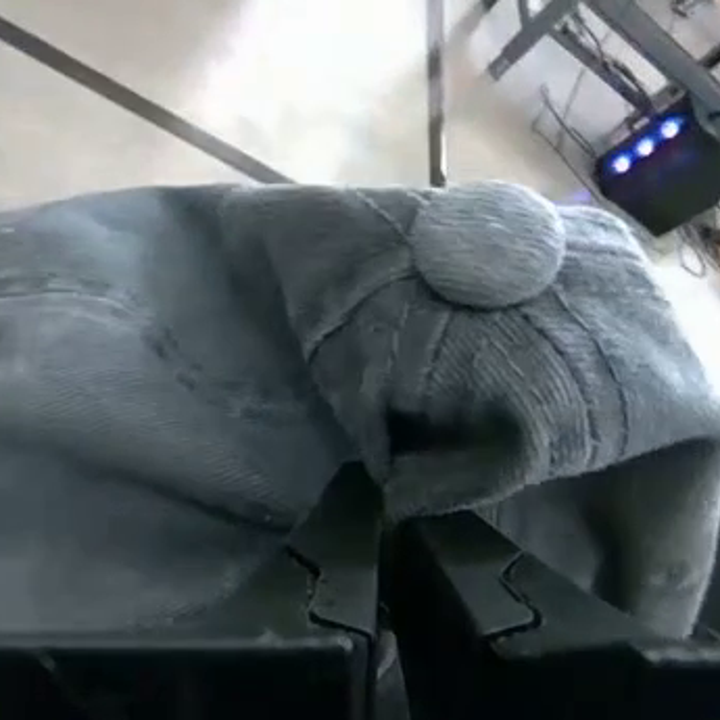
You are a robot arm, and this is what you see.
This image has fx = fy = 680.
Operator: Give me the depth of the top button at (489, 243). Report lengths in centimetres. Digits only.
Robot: 9.2
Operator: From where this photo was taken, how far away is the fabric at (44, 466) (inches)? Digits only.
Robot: 3.9
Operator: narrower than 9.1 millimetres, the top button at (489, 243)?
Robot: No.
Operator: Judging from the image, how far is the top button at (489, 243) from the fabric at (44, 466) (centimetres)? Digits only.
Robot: 7.1
